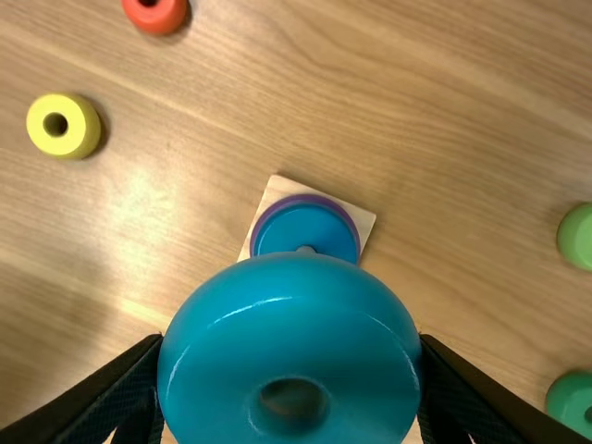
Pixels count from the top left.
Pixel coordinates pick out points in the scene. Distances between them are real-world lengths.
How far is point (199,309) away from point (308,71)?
240 mm
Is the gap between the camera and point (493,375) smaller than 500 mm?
Yes
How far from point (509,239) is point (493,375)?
118 mm
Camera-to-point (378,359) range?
72 mm
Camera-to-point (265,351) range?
70 mm
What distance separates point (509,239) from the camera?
288 mm
